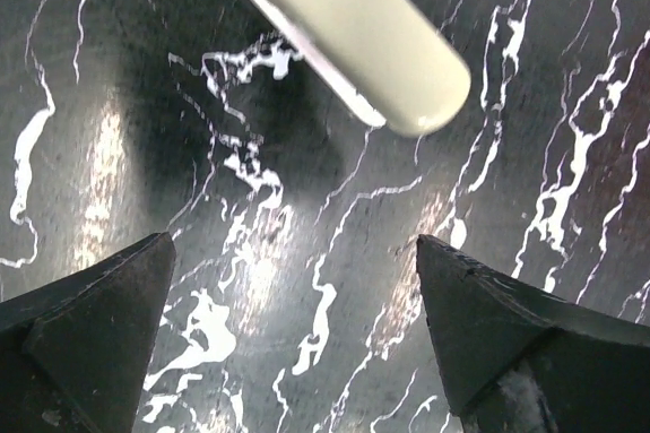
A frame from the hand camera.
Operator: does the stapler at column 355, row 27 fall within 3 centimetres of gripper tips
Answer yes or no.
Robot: no
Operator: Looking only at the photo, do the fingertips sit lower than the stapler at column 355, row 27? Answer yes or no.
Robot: yes
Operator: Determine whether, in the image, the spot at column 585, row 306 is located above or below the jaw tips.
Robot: below
